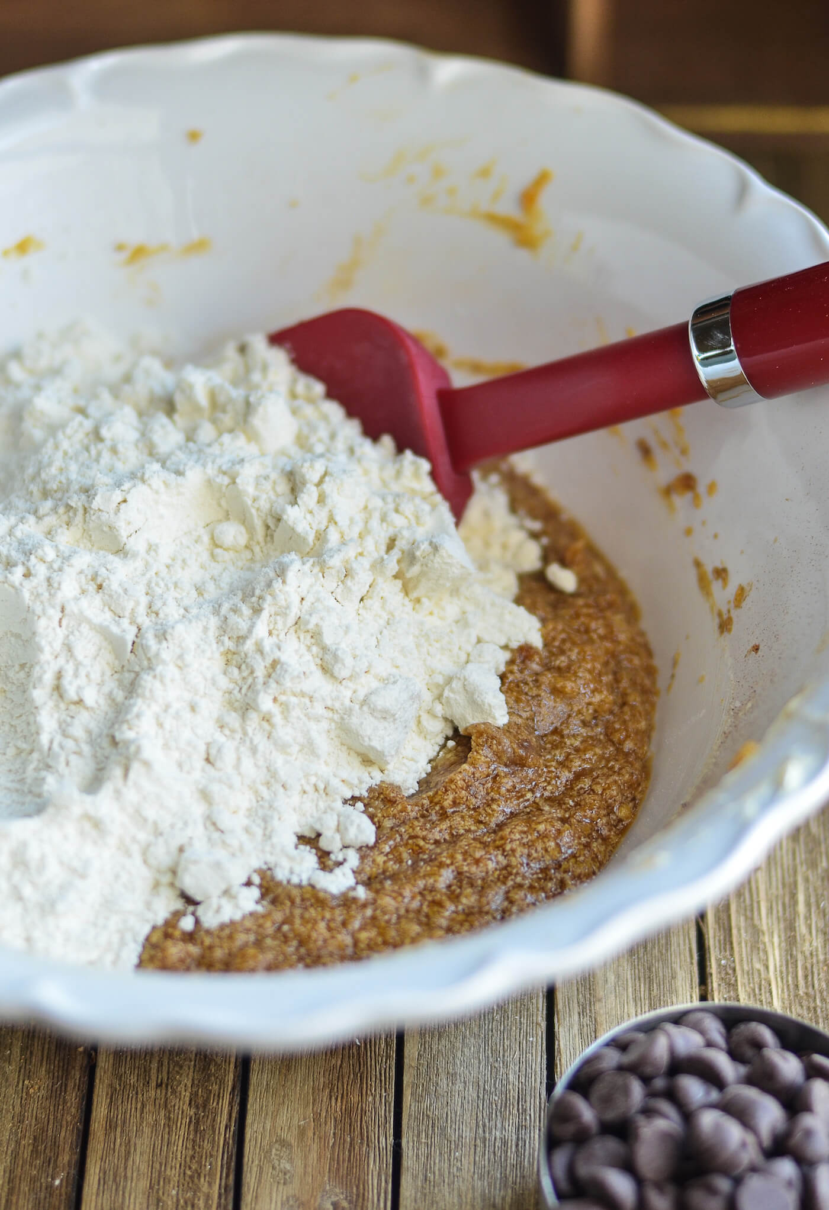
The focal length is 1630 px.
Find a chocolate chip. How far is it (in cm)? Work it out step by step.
Pixel: (755, 1112)
Endpoints: (726, 1088), (781, 1133)
Apparent size = sqrt((781 - 726)**2 + (1133 - 1088)**2) = 71 px
Physical size ~ 1.3 cm
Distance = focal length * physical size / apparent size = 1630 * 1.3 / 71 = 29.8 cm
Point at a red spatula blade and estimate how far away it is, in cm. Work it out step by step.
Pixel: (380, 385)
Endpoints: (317, 317), (470, 494)
Apparent size = sqrt((470 - 317)**2 + (494 - 317)**2) = 234 px
Physical size ~ 5.7 cm
Distance = focal length * physical size / apparent size = 1630 * 5.7 / 234 = 39.7 cm
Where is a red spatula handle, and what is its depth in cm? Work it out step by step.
Pixel: (571, 396)
Endpoints: (448, 432), (693, 360)
Apparent size = sqrt((693 - 448)**2 + (432 - 360)**2) = 255 px
Physical size ~ 6.0 cm
Distance = focal length * physical size / apparent size = 1630 * 6.0 / 255 = 38.4 cm
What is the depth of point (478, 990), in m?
0.266
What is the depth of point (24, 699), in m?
0.341
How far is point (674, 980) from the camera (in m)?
0.351
